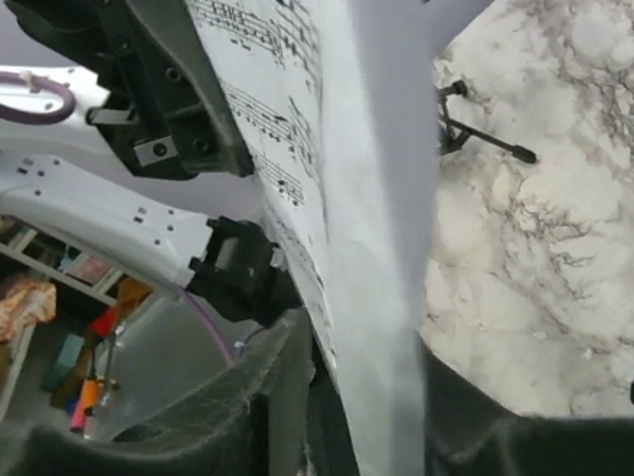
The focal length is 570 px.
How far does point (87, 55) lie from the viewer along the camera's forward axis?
326mm

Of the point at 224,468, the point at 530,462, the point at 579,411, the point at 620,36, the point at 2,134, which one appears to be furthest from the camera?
the point at 620,36

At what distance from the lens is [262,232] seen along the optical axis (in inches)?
23.27

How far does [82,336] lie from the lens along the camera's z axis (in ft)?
9.15

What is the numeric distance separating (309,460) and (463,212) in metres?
0.27

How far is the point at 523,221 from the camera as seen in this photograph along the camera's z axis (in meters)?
0.48

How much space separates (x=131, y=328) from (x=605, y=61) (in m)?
0.84

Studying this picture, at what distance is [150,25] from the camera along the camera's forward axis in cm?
21.0

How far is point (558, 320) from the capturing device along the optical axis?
15.83 inches

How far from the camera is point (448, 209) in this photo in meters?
0.56

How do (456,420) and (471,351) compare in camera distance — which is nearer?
(456,420)

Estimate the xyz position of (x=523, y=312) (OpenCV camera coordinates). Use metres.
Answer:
(0.162, 0.058, 0.429)

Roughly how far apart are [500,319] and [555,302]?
4.7 cm

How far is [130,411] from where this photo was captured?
85.1 centimetres

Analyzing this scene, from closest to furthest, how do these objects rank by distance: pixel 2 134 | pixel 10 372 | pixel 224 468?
pixel 224 468 → pixel 2 134 → pixel 10 372

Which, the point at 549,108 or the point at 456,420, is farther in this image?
the point at 549,108

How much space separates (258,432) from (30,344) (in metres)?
2.94

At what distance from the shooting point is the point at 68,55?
0.33 m

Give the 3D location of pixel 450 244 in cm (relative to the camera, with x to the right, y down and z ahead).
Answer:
(12.8, 0.6, 53.3)

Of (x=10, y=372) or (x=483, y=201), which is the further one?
(x=10, y=372)

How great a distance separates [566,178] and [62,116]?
38.9 cm

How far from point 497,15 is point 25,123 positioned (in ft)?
1.76

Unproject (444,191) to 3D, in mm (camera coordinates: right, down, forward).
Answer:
(133, -49, 579)
